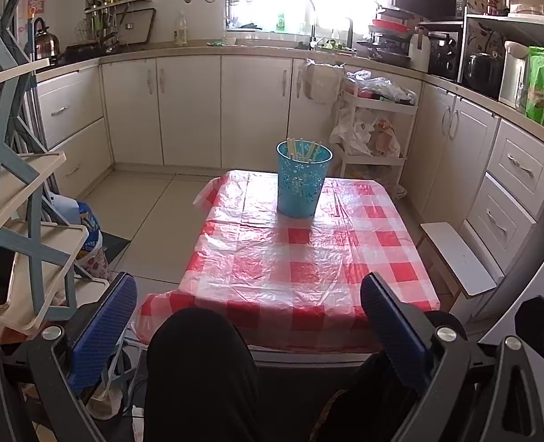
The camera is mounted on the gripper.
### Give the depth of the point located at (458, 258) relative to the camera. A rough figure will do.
830 millimetres

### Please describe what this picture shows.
The picture shows a kitchen with a checked cloth spread over a low surface in the middle, surrounded by cabinets, worktops and storage shelves, with dark gripper parts in the foreground.

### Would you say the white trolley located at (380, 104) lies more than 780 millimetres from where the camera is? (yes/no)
yes

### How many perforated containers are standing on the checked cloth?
One container

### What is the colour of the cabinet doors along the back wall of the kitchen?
The cabinet doors are white.

